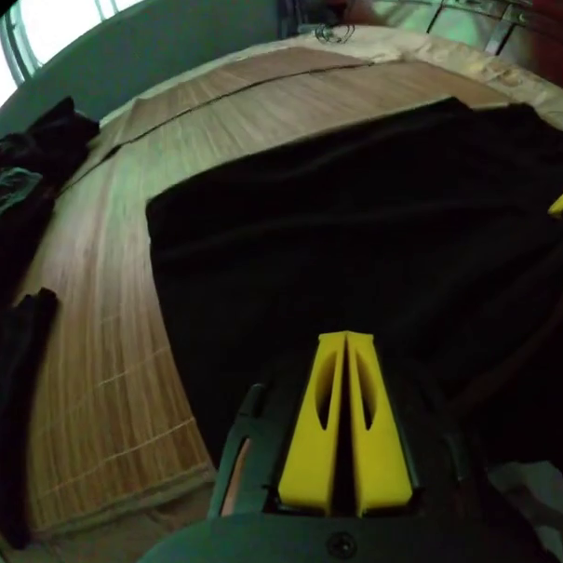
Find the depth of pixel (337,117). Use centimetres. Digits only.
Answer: 41.1
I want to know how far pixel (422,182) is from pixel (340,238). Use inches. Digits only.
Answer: 4.3
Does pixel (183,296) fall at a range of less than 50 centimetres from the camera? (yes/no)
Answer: Yes
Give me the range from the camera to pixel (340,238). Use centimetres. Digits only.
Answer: 21.6
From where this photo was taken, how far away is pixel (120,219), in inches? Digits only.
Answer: 15.0
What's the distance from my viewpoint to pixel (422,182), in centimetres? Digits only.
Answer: 22.9
